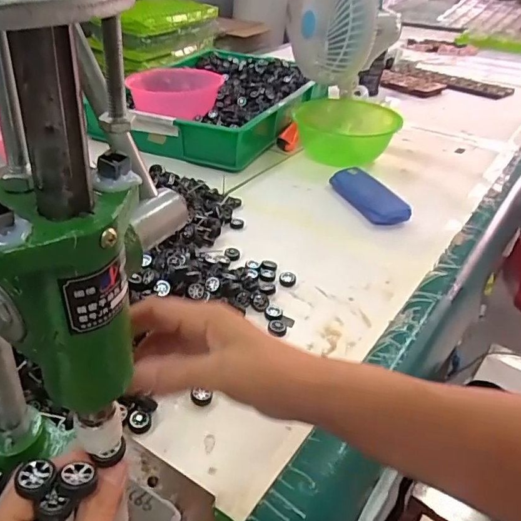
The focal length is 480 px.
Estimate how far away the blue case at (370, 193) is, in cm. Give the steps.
Opposite edges: (336, 171), (401, 223)
Physical span ≈ 12.9 cm
Span in the image = sqrt((401 - 336)^2 + (223 - 171)^2) = 83 px
Distance from the camera = focal length * physical span / span in the image = 480 * 12.9 / 83 = 74.6 cm
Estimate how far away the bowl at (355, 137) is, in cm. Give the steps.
Opposite edges: (293, 119), (403, 119)
Physical span ≈ 20.6 cm
Span in the image = 403 - 293 = 110 px
Distance from the camera = focal length * physical span / span in the image = 480 * 20.6 / 110 = 89.9 cm
